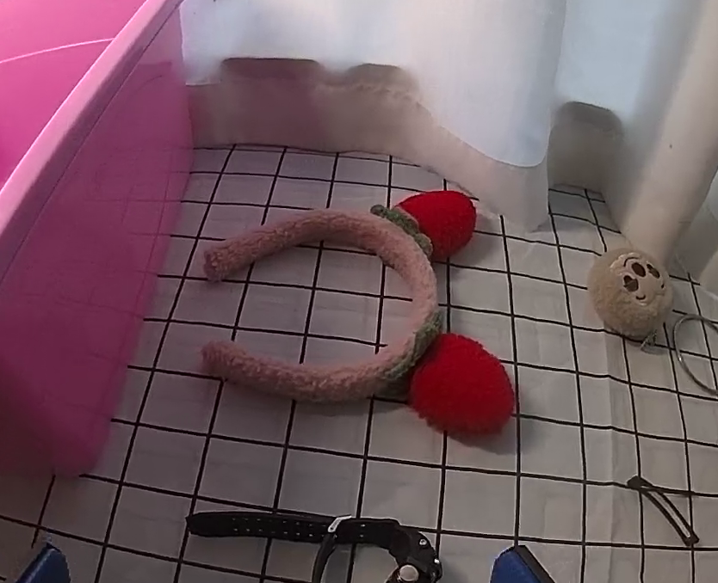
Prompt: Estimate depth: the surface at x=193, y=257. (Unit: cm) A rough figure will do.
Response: 39

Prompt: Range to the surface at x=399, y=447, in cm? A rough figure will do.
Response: 31

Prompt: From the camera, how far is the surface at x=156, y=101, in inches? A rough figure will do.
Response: 12

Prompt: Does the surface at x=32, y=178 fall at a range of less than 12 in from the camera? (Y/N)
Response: Y

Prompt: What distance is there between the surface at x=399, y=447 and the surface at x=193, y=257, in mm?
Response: 208

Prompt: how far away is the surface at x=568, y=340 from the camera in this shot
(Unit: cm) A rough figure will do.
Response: 37

